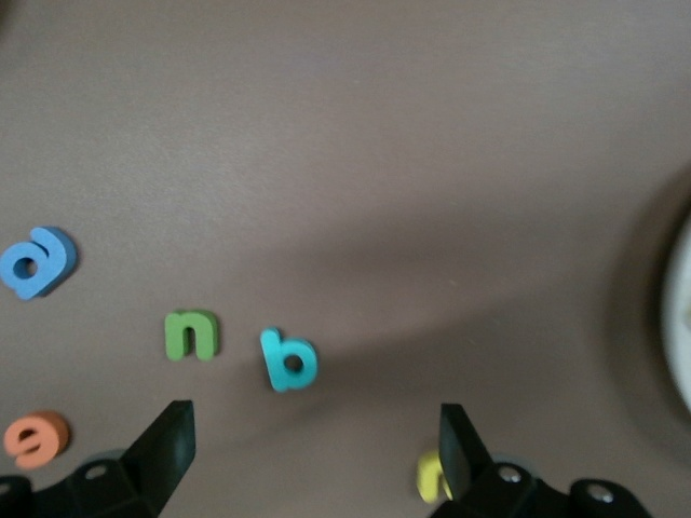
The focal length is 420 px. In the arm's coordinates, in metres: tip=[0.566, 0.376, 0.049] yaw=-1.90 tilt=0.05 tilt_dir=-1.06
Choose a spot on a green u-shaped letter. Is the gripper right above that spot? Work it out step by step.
Green u-shaped letter: pixel (193, 335)
Spot straight below the gripper: (323, 367)
Gap right in the image: about -0.065 m
Gap up in the image: about 0.019 m
Image right, in the arm's axes = (cos(yaw), sin(yaw)) = (cos(-1.90), sin(-1.90)) = (-0.323, -0.946)
Image up, in the arm's axes = (-sin(yaw), cos(yaw)) = (0.946, -0.323)
Move = gap right * image right + gap up * image up = -0.065 * (-0.323, -0.946) + 0.019 * (0.946, -0.323) = (0.039, 0.055) m
Target = tip + move = (0.566, 0.376) + (0.039, 0.055) = (0.605, 0.431) m
Distance to move = sqrt(0.039^2 + 0.055^2) = 0.067 m
Lined up (within 0.02 m)? 0.067 >= 0.02, so no
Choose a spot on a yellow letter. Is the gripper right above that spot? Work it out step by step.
Yellow letter: pixel (433, 475)
Spot straight below the gripper: (323, 367)
Gap right in the image: about 0.057 m
Gap up in the image: about -0.060 m
Image right, in the arm's axes = (cos(yaw), sin(yaw)) = (cos(-1.90), sin(-1.90)) = (-0.323, -0.946)
Image up, in the arm's axes = (-sin(yaw), cos(yaw)) = (0.946, -0.323)
Move = gap right * image right + gap up * image up = 0.057 * (-0.323, -0.946) + (-0.060) * (0.946, -0.323) = (-0.075, -0.035) m
Target = tip + move = (0.566, 0.376) + (-0.075, -0.035) = (0.491, 0.341) m
Distance to move = sqrt((-0.075)^2 + (-0.035)^2) = 0.083 m
Lined up (within 0.02 m)? 0.083 >= 0.02, so no
